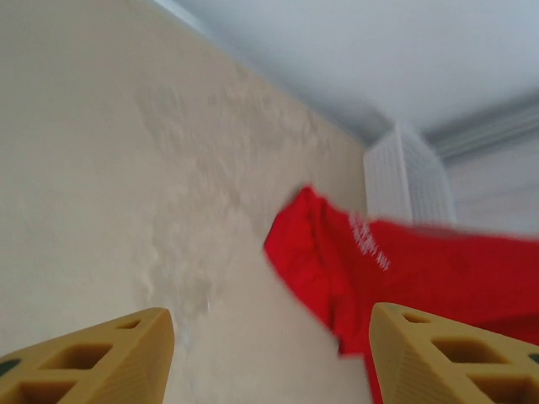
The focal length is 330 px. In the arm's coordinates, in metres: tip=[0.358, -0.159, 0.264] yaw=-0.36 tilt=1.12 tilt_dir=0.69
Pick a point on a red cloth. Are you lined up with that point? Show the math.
Red cloth: at (343, 264)
Where the gripper would land, going straight down: (40, 339)
Error right in the picture ~ 0.373 m
Error up in the picture ~ 0.119 m
Picture right, in the arm's axes = (cos(yaw), sin(yaw)) = (cos(-0.36), sin(-0.36)) = (0.936, -0.352)
Picture up, in the arm's axes = (-sin(yaw), cos(yaw)) = (0.352, 0.936)
Move = error right * picture right + error up * picture up = 0.373 * (0.936, -0.352) + 0.119 * (0.352, 0.936) = (0.391, -0.020) m
Goal = tip + move = (0.358, -0.159) + (0.391, -0.020) = (0.749, -0.179) m
Distance to move = sqrt(0.391**2 + (-0.020)**2) = 0.392 m
Lined up (within 0.02 m)? 0.392 >= 0.02, so no
